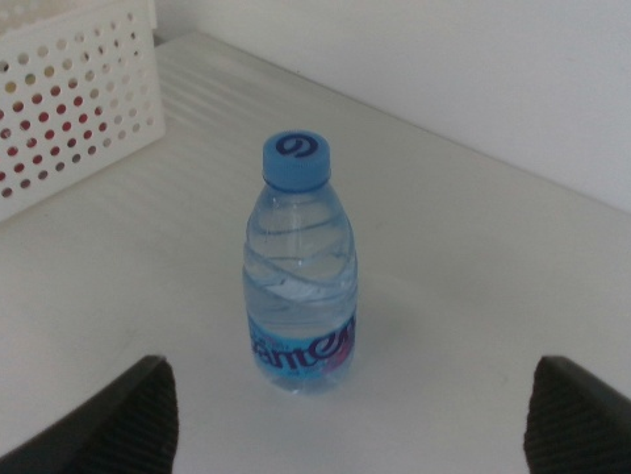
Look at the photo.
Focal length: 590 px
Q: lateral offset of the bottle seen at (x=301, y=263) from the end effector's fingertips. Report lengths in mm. Left: 18 mm.
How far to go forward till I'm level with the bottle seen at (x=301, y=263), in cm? 16.2 cm.
